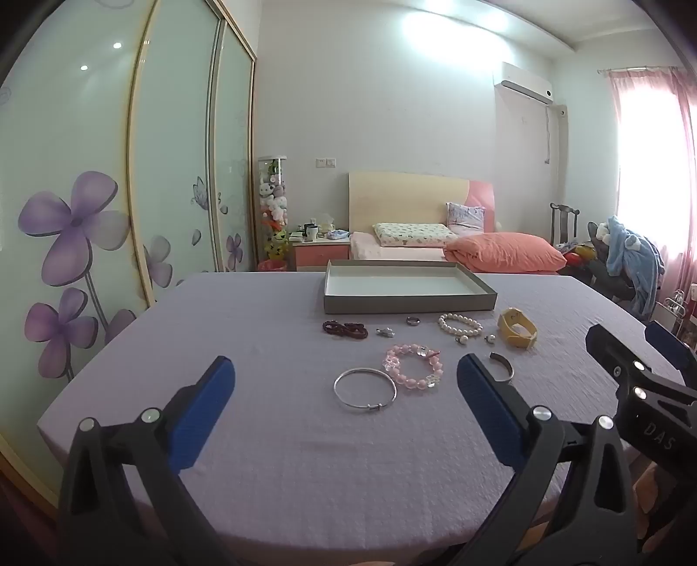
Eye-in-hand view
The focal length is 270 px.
What distance is the small silver charm seen at 386,333 from the camera at? In centimetres, please. Use a full sentence.
Relative to the camera, the small silver charm seen at 386,333 sits at a depth of 39.5 centimeters.
How far into the scene is point 394,256, counting from the camera? In centimetres, please. Tell me briefly.
Point 394,256 sits 182.1 centimeters from the camera.
What's the difference between how far point 453,203 is and how far the yellow watch seen at 517,334 is from the camera? In centimetres, please. Use a full sentence.
From the camera, point 453,203 is more distant than the yellow watch seen at 517,334 by 200.5 centimeters.
Next: depth of point 240,401 minus depth of point 495,481. In centimetres, please. Use a full sentence.
How much farther point 240,401 is than point 495,481 from the camera: 10.1 centimeters.
For this image, is the camera closer to point 463,148 or not, when compared with the empty shallow grey tray seen at 410,304?
No.
